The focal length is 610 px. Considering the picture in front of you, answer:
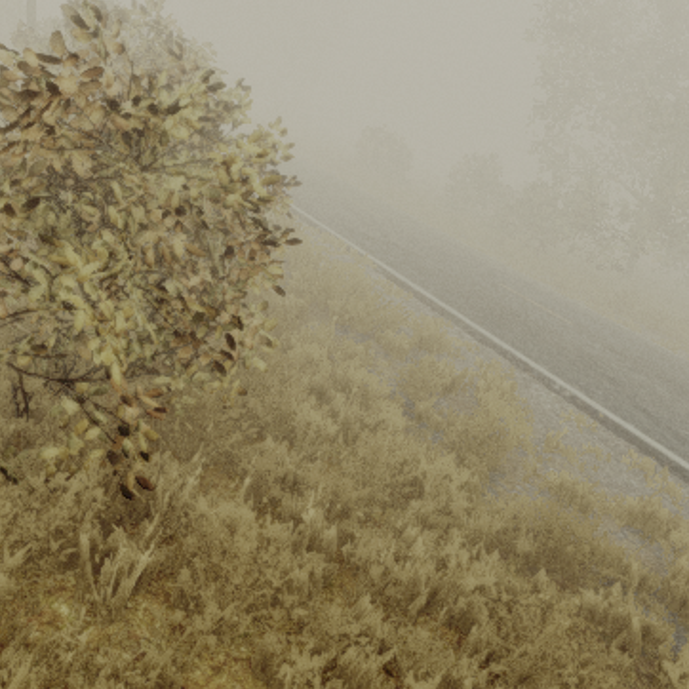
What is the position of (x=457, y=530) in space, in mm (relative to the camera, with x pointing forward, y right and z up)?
(5193, 948, -1502)

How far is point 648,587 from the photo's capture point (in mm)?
5265

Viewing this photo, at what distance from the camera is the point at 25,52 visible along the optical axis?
2718 millimetres

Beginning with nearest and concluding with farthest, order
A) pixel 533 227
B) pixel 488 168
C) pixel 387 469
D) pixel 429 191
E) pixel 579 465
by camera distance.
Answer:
pixel 387 469 < pixel 579 465 < pixel 533 227 < pixel 488 168 < pixel 429 191

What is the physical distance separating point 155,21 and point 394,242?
7.94 metres

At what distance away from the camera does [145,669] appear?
3.35m

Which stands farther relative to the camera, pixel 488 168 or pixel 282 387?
pixel 488 168

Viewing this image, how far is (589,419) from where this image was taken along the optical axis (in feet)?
28.7

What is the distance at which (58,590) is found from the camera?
373 centimetres

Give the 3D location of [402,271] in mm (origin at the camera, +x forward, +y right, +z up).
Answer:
(12949, 1271, 1620)

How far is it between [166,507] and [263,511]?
2.49ft

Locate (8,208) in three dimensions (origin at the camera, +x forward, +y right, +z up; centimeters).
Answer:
(341, -187, 77)

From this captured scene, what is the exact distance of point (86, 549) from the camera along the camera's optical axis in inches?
141

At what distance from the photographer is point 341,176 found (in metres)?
27.4

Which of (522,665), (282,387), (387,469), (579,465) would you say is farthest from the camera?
(579,465)

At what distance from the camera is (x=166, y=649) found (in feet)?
11.3

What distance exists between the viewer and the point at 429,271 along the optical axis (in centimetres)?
1366

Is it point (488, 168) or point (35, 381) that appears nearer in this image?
point (35, 381)

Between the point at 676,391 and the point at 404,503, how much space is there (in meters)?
7.76

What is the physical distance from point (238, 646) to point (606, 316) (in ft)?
52.9

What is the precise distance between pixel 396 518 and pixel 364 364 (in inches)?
115

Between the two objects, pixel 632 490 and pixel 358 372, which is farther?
pixel 632 490

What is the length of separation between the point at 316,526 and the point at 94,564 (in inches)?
57.3
